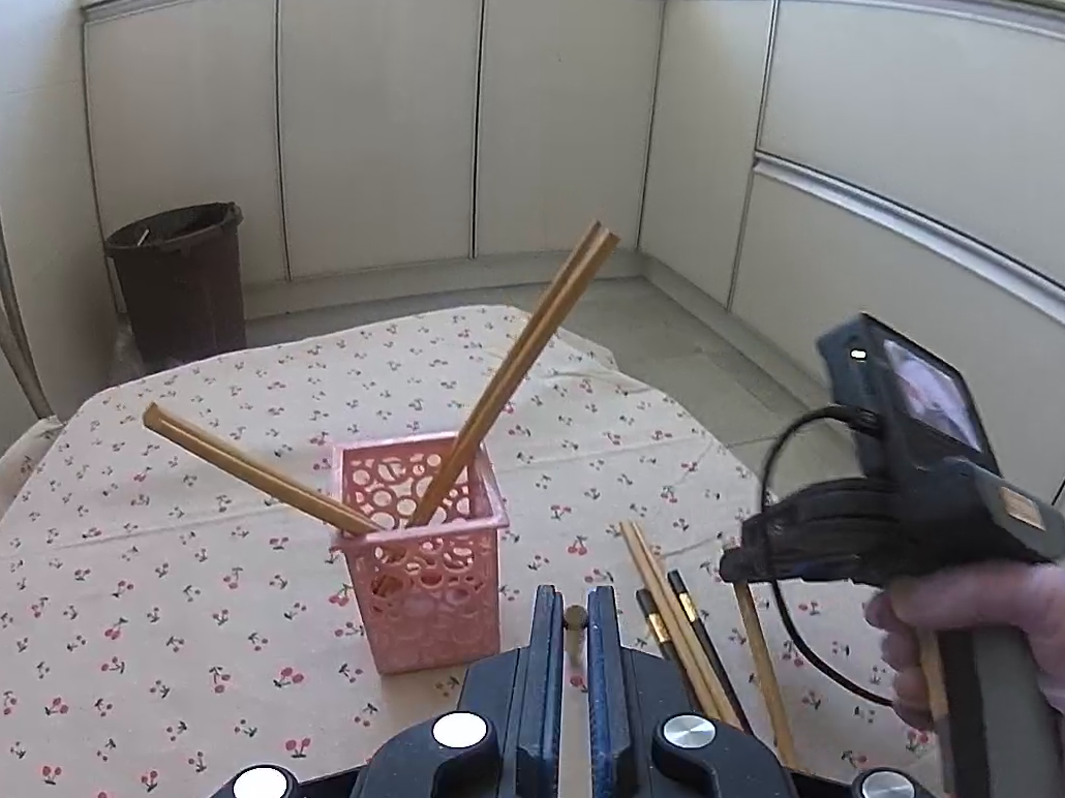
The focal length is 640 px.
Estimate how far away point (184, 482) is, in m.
0.419
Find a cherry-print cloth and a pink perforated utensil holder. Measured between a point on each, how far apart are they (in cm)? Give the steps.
Cherry-print cloth: at (156, 632), depth ≈ 31.2 cm
Pink perforated utensil holder: at (426, 585), depth ≈ 28.6 cm
Difference in the image plane ≈ 19.0 cm
Depth difference = 31.2 − 28.6 = 2.6 cm
Straight-line distance = √(difference in the image plane² + depth difference²) = √(19.0² + 2.6²) = 19.2 cm
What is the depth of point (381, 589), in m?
0.279
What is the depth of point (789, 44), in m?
0.874
